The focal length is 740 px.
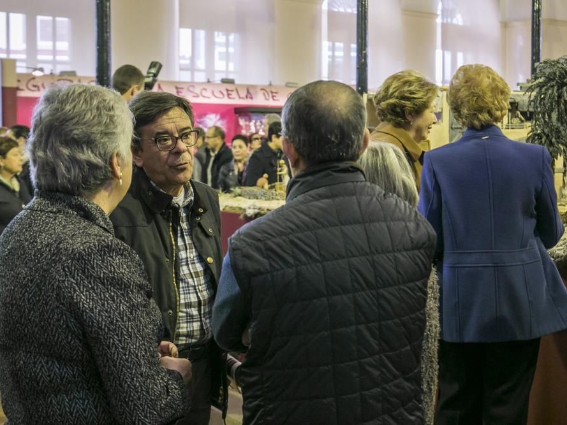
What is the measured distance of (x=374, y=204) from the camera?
1.56 m

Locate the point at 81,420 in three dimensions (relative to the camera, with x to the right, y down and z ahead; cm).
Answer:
(-38, 39, 136)

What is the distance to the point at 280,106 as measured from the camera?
9821 mm

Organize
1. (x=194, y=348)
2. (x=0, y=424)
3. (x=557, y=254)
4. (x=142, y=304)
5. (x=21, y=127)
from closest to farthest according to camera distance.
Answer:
(x=142, y=304) < (x=194, y=348) < (x=557, y=254) < (x=0, y=424) < (x=21, y=127)

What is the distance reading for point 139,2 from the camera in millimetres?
9379

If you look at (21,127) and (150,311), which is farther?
(21,127)

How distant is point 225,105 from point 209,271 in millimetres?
7570

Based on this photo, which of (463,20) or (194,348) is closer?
(194,348)

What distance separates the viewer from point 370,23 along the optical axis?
11.1 meters

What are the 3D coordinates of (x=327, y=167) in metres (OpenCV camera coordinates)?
(0.09, -0.09, 1.56)

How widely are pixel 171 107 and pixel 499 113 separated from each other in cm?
111

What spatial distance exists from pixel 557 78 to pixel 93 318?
2.46 meters

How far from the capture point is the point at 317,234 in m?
1.50

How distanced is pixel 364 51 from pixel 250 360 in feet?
20.5

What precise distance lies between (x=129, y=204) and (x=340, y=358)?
31.6 inches

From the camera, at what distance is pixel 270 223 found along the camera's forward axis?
150cm

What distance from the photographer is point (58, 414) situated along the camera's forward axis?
1.37 meters

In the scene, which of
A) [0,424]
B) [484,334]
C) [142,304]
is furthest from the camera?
[0,424]

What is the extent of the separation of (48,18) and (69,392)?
885 centimetres

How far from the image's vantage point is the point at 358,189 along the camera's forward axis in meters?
1.57

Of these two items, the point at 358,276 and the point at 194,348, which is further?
the point at 194,348

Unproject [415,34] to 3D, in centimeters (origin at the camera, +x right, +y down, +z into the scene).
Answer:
(204, -275, 1139)

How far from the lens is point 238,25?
10694 millimetres
